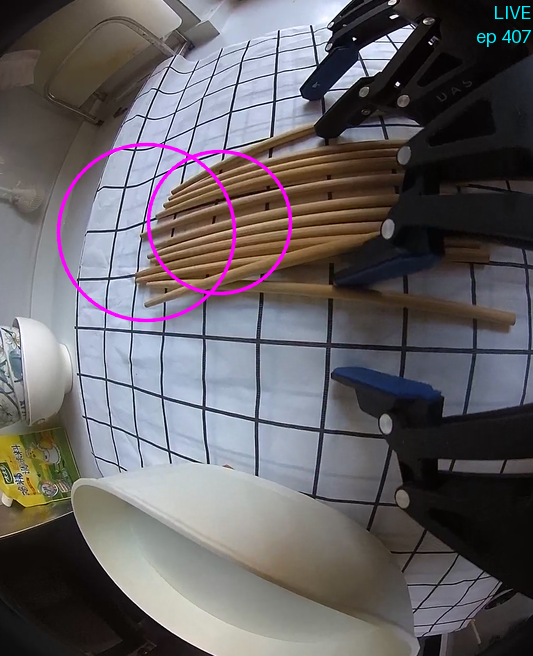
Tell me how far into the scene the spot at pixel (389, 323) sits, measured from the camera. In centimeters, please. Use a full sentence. The spot at pixel (389, 323) has a depth from the camera of 11.5 centimeters.
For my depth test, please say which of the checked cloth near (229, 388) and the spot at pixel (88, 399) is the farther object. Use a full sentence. Of the checked cloth near (229, 388) and the spot at pixel (88, 399), the camera is farther from the spot at pixel (88, 399).
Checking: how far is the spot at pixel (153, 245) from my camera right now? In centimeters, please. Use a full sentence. Along the camera's viewing axis, the spot at pixel (153, 245) is 17.6 centimeters out.
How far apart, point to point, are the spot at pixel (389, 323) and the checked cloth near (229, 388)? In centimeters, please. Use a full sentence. The spot at pixel (389, 323) and the checked cloth near (229, 388) are 9.8 centimeters apart.
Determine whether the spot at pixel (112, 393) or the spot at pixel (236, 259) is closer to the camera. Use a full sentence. Of the two, the spot at pixel (112, 393) and the spot at pixel (236, 259), the one nearest the camera is the spot at pixel (236, 259).
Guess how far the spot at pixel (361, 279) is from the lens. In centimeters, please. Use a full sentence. The range from the camera to the spot at pixel (361, 279) is 10.2 centimeters.
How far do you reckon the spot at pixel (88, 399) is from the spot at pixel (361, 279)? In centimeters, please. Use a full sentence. The straight-line distance between the spot at pixel (88, 399) and the spot at pixel (361, 279) is 26.2 centimeters.
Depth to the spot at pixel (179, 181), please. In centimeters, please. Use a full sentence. The z-distance from the camera to the spot at pixel (179, 181) is 17.6 centimeters.
